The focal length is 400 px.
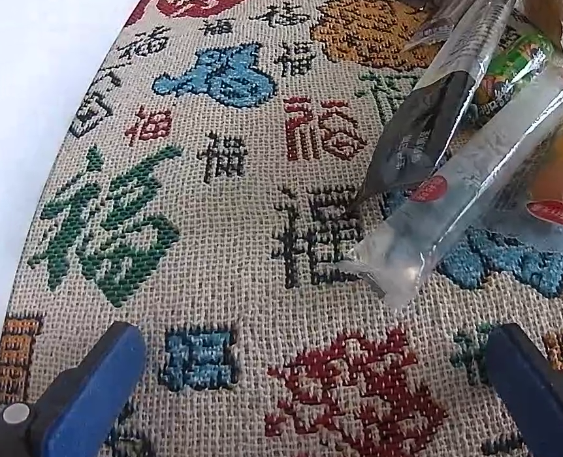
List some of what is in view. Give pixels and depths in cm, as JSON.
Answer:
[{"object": "patterned tablecloth", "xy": [243, 167], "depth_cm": 14.8}]

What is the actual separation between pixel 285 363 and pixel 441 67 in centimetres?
12.3

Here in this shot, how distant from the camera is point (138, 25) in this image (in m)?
0.22

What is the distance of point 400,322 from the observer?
113 mm

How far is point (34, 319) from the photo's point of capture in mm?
119

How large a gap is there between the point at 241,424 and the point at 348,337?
0.04 m

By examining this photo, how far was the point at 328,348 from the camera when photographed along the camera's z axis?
111mm

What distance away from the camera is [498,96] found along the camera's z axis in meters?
0.14

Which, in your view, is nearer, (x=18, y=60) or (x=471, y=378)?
(x=471, y=378)

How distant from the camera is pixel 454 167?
0.12 m

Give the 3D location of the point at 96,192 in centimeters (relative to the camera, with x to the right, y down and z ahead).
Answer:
(-7.3, -1.3, 14.7)

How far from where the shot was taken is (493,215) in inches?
5.09

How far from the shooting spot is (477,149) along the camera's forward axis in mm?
120

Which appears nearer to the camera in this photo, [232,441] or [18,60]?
[232,441]

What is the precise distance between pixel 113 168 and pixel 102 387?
0.10 meters

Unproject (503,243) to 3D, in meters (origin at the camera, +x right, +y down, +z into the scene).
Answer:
(0.076, 0.006, 0.123)

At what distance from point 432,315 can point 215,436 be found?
0.07 meters

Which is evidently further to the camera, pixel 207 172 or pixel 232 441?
pixel 207 172
